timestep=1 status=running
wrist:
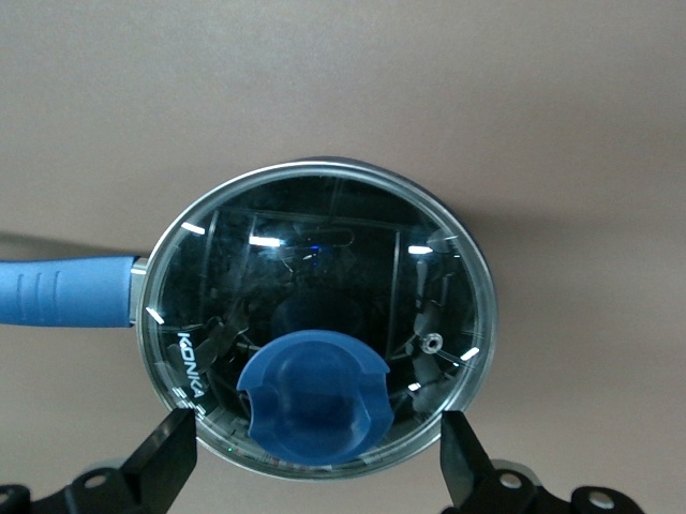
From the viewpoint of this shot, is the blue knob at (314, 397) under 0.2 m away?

Yes

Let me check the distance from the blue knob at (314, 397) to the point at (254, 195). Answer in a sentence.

The straight-line distance between the blue knob at (314, 397) and the point at (254, 195) is 0.090 m.

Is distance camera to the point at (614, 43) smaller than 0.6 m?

Yes

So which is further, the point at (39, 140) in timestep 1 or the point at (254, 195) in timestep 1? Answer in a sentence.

Checking the point at (39, 140) in timestep 1 against the point at (254, 195) in timestep 1, the farther from the camera turns out to be the point at (39, 140) in timestep 1.

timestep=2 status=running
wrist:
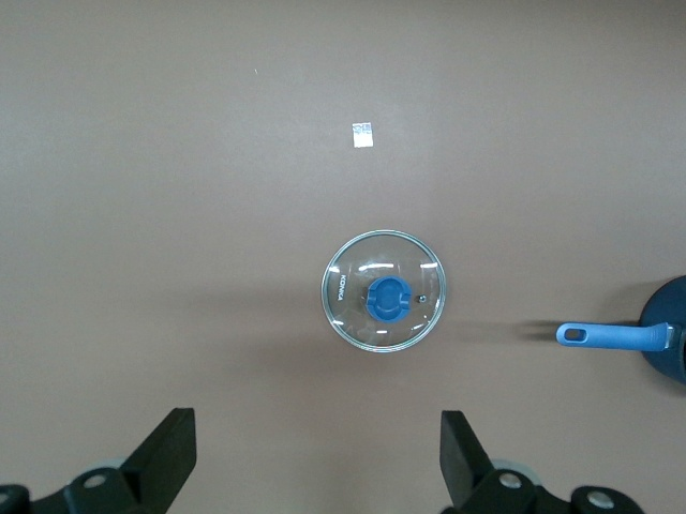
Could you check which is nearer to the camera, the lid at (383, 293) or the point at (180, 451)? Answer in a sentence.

Between the lid at (383, 293) and the point at (180, 451), the one more in the foreground is the point at (180, 451).

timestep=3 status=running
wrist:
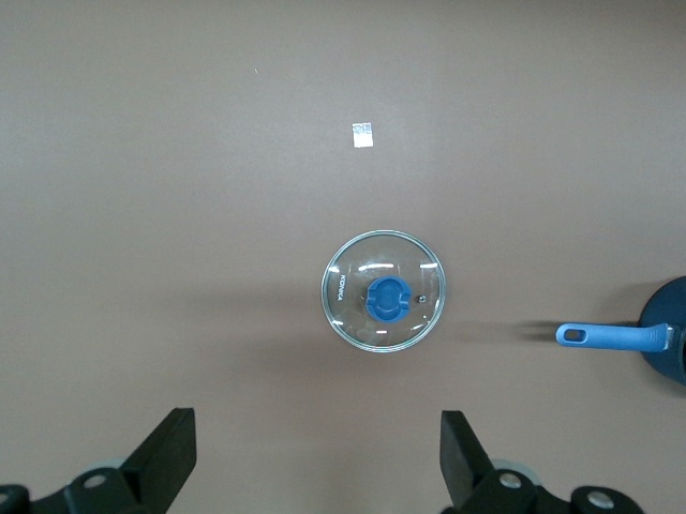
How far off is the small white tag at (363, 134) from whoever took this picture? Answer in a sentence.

The distance between the camera and the small white tag at (363, 134) comes out to 0.548 m.

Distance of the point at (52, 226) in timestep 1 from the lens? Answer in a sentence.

The point at (52, 226) in timestep 1 appears at a camera distance of 0.267 m.

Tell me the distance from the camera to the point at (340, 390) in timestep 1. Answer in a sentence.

The picture puts the point at (340, 390) in timestep 1 at a depth of 0.162 m.

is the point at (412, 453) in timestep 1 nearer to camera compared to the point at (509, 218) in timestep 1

Yes

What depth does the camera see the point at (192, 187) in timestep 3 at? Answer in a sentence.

The depth of the point at (192, 187) in timestep 3 is 0.550 m.

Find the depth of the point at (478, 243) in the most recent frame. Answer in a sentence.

The point at (478, 243) in the most recent frame has a depth from the camera of 0.574 m.

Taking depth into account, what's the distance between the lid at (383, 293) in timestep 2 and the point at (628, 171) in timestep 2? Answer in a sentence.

The Euclidean distance from the lid at (383, 293) in timestep 2 to the point at (628, 171) in timestep 2 measures 0.380 m.

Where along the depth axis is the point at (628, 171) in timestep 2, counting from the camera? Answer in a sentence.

From where the picture was taken, the point at (628, 171) in timestep 2 is about 0.567 m away.

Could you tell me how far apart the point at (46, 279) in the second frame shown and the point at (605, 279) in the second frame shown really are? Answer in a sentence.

The segment joining the point at (46, 279) in the second frame shown and the point at (605, 279) in the second frame shown has a length of 0.777 m.

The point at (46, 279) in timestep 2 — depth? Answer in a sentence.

The point at (46, 279) in timestep 2 appears at a camera distance of 0.561 m.

